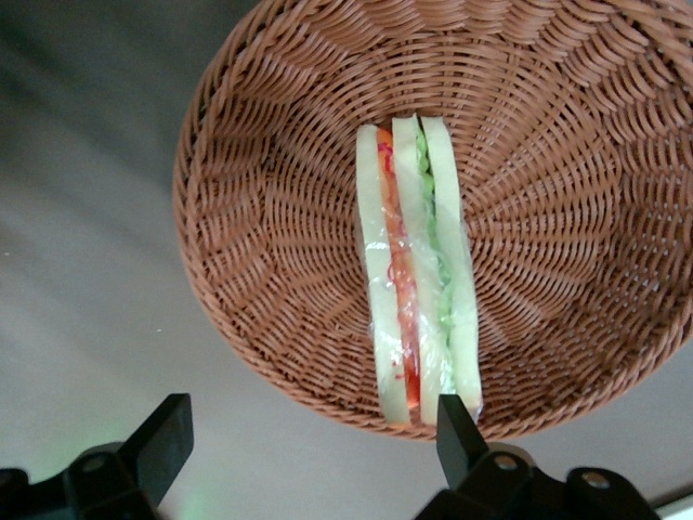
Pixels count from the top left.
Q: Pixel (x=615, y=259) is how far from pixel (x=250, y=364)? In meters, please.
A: 0.243 m
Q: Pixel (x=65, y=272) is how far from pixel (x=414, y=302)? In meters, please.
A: 0.303 m
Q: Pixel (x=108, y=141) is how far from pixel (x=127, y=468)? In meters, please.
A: 0.240 m
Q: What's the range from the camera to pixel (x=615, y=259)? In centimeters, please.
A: 25.3 cm
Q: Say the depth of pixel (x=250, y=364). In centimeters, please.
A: 28.8 cm
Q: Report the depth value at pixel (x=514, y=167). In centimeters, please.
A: 23.4 cm
